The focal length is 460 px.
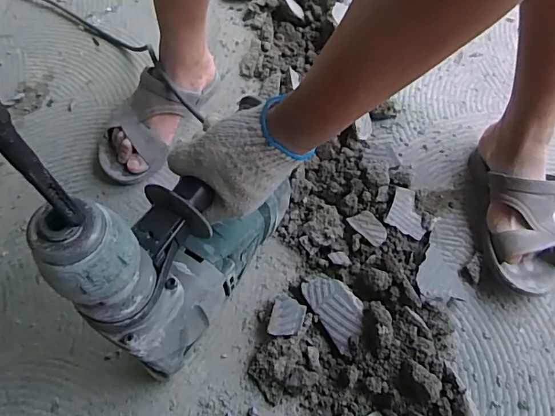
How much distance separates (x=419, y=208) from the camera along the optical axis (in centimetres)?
67.6

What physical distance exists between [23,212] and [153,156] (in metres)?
0.205

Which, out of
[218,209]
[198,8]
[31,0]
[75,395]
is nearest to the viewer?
[218,209]

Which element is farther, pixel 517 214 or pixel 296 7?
pixel 296 7

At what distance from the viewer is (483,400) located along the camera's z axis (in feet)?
1.825

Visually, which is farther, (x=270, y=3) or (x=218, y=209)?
(x=270, y=3)

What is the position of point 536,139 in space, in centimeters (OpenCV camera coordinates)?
(34.4, -9.1, 60.5)

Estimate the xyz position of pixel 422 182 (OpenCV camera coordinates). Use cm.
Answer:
(22.2, -4.0, 70.0)

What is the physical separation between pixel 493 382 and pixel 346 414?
19.1 cm

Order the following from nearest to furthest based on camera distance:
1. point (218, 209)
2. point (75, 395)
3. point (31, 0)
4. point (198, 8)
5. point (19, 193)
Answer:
point (218, 209) → point (75, 395) → point (198, 8) → point (19, 193) → point (31, 0)

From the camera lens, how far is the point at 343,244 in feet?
2.133

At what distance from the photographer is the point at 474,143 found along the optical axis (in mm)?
734

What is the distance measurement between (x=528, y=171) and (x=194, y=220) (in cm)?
48.2

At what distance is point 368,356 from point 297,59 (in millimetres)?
541

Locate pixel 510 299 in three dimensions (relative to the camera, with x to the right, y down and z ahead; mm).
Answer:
(316, 124, 616)

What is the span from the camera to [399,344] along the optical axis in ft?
1.855

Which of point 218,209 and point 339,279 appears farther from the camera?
point 339,279

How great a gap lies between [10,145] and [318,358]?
0.459 metres

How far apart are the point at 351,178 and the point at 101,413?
1.505 feet

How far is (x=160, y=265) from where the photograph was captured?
0.349 m

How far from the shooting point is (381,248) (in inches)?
25.04

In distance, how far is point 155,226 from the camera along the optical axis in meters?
0.357

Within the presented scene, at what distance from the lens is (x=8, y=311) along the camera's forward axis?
597mm
